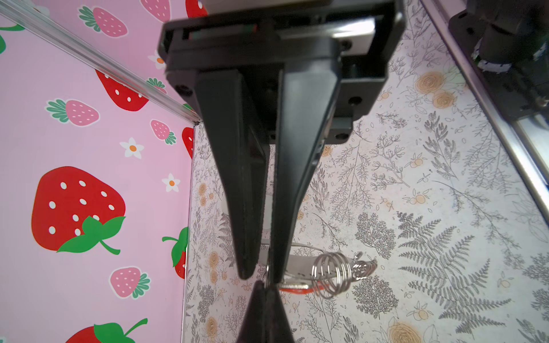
Between point x=77, y=137 and point x=394, y=166, how far is it? (Unit: m)
Answer: 0.716m.
How much distance separates the camera from point x=394, y=166? (Unit: m)
Answer: 0.336m.
Is it point x=200, y=72 or point x=131, y=81 that's closer to the camera?
Answer: Point x=200, y=72.
